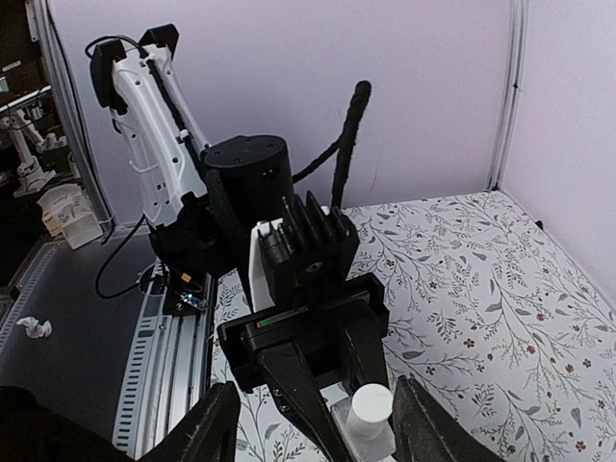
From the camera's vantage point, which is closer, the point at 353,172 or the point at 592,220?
the point at 592,220

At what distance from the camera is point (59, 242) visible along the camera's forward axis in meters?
0.71

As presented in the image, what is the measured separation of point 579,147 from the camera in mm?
495

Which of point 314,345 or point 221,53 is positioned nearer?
point 314,345

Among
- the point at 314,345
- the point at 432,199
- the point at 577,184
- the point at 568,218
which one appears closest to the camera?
the point at 314,345

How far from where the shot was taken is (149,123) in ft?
0.94

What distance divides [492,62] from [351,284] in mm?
733

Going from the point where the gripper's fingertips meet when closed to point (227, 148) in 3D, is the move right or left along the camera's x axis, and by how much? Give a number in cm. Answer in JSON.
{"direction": "left", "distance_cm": 5.9}

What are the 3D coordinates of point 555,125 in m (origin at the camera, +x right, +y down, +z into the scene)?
(0.539, -0.226, 0.551)

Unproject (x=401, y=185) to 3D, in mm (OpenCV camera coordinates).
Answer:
(232, -110, 795)

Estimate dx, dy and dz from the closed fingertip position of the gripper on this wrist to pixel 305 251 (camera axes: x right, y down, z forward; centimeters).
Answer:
(-0.3, -4.5, 1.8)

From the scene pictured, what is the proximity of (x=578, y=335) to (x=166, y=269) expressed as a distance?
0.75 meters

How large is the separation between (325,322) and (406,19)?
2.141ft

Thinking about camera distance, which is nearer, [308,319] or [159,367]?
[308,319]

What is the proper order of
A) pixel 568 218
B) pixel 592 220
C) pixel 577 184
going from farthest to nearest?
1. pixel 568 218
2. pixel 577 184
3. pixel 592 220

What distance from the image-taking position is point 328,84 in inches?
24.88

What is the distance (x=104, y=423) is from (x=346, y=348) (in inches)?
16.25

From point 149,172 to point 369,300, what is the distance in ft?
1.14

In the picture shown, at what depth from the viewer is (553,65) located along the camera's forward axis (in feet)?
1.67

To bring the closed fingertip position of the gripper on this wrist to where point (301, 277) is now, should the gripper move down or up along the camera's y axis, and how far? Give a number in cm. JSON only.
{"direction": "up", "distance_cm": 3.4}

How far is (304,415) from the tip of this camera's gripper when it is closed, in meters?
0.06

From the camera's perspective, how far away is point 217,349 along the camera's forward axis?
453mm

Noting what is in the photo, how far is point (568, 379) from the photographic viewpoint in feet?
1.12

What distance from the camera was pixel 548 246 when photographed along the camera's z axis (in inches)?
22.65

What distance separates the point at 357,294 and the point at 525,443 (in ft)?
1.15

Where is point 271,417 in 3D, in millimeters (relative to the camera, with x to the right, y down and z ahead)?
(-47, 237, 366)

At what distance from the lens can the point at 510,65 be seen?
621 mm
